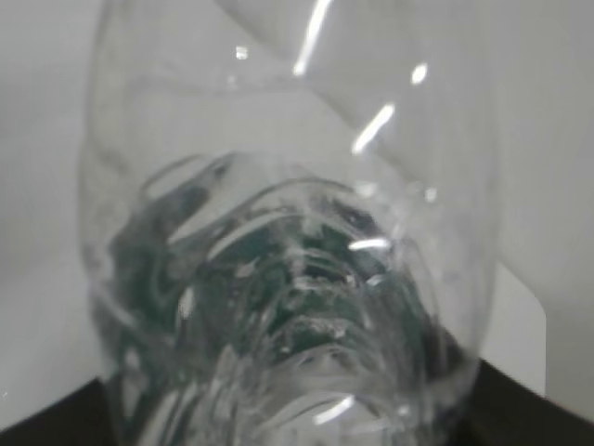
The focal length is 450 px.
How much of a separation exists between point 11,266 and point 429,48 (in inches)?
15.00

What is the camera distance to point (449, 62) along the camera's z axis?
0.439 meters

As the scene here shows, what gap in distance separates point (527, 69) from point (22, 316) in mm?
444

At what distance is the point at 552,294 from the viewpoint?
1.722ft

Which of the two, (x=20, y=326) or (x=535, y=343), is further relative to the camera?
(x=535, y=343)

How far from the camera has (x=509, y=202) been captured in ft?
1.638

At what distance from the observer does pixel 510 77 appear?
439mm

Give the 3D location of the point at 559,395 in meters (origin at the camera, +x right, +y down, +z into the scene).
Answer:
(0.330, 0.240, 0.582)

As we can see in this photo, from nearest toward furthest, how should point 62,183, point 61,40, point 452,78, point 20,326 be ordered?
point 20,326
point 62,183
point 61,40
point 452,78

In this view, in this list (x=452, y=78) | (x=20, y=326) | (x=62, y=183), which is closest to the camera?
(x=20, y=326)

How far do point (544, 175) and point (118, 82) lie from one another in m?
0.413

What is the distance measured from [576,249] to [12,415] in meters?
0.512

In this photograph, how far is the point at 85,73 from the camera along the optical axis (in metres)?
0.354

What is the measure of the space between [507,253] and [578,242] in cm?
7.2

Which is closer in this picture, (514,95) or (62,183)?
(62,183)

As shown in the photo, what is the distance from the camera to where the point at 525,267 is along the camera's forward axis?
0.526 meters

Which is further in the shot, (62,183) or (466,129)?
(466,129)

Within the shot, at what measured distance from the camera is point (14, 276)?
24.3cm

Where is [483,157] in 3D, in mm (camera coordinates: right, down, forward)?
(189, -50, 471)

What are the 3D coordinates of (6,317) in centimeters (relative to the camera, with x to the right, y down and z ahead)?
(-14.7, 5.6, 22.9)

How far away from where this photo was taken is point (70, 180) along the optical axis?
293mm

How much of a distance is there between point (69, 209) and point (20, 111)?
81mm

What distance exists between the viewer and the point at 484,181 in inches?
18.90
